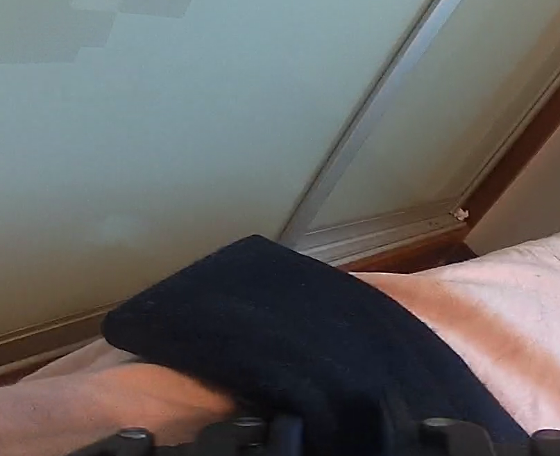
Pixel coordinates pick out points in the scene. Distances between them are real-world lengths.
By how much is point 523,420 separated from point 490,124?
0.965 meters

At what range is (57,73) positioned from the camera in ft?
1.073

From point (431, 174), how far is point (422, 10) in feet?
1.744

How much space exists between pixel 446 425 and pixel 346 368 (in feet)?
0.155

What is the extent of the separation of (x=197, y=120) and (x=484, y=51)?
1.697 ft

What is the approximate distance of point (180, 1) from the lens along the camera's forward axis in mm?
348

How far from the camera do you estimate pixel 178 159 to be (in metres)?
0.480

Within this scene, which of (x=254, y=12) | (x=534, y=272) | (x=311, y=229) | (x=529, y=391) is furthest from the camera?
(x=311, y=229)

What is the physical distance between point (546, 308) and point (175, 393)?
0.709 feet

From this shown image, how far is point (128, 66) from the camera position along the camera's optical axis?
1.195 feet

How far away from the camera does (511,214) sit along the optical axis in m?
1.257

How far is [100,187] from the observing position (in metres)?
0.439

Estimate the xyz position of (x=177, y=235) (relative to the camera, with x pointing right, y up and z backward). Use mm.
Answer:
(-115, -8, -575)

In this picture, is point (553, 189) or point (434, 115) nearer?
point (434, 115)

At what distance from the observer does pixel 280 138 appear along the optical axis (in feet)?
1.834

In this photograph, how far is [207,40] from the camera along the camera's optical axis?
1.293 ft

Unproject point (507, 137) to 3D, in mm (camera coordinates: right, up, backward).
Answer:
(555, 233, -1185)

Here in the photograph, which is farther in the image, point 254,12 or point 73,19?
point 254,12

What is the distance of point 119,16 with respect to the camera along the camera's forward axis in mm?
326

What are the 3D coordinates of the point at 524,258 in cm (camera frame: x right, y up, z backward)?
(15.4, -1.7, -30.2)

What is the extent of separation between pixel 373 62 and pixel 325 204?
0.270 meters

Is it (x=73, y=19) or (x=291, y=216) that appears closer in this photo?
(x=73, y=19)

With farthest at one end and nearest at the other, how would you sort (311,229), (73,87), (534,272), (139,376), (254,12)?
1. (311,229)
2. (254,12)
3. (73,87)
4. (534,272)
5. (139,376)
